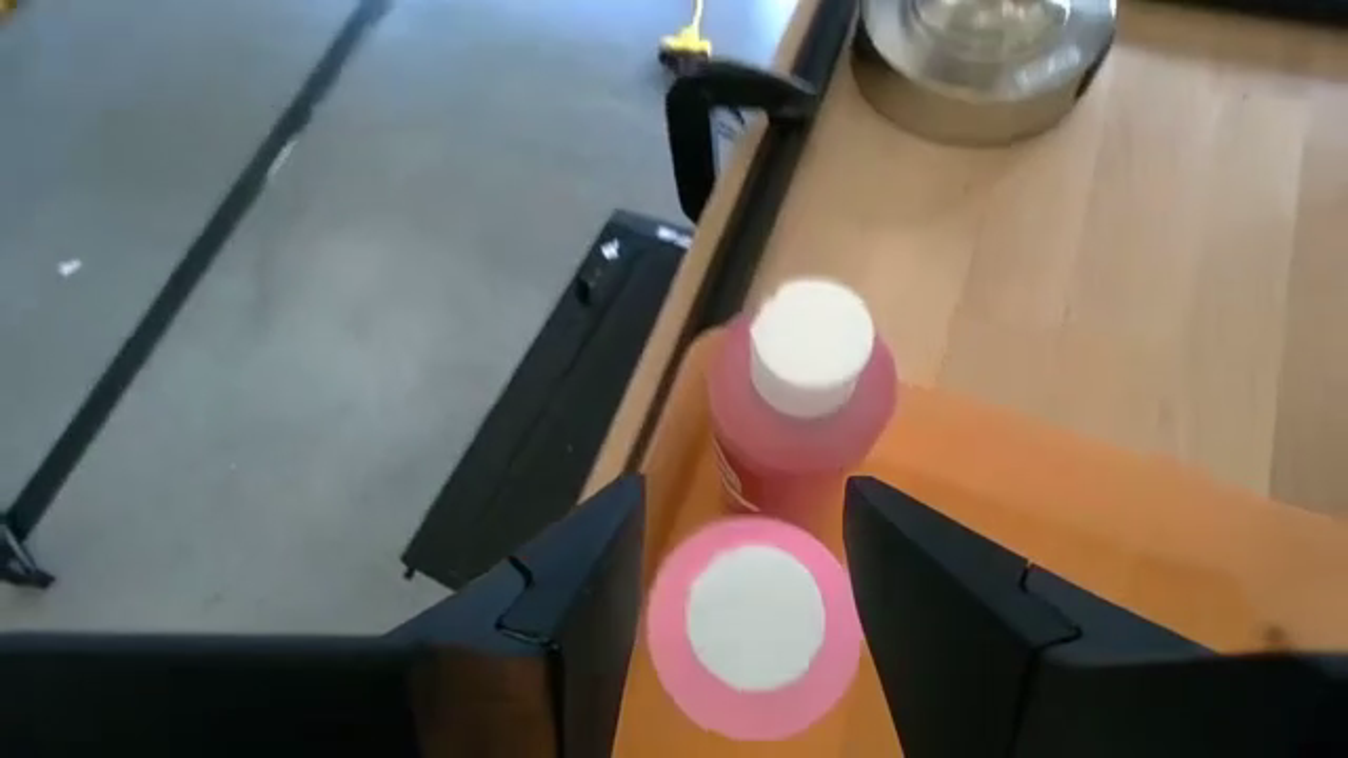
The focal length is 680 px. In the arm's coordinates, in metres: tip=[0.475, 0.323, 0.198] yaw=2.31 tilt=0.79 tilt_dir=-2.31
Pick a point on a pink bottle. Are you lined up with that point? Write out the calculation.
Pink bottle: at (752, 624)
Going straight down, the gripper lands at: (746, 545)
Offset right in the picture ≈ 0.000 m
Offset up in the picture ≈ -0.015 m
Picture right, in the arm's axes = (cos(yaw), sin(yaw)) = (cos(2.31), sin(2.31)) = (-0.674, 0.739)
Picture up, in the arm's axes = (-sin(yaw), cos(yaw)) = (-0.739, -0.674)
Move = offset right · picture right + offset up · picture up = 0.000 · (-0.674, 0.739) + (-0.015) · (-0.739, -0.674) = (0.011, 0.010) m
Goal = tip + move = (0.475, 0.323) + (0.011, 0.010) = (0.486, 0.333) m
Length of the move = √(0.011² + 0.010²) = 0.015 m
Lined up (within 0.02 m)? 0.015 < 0.02, so yes
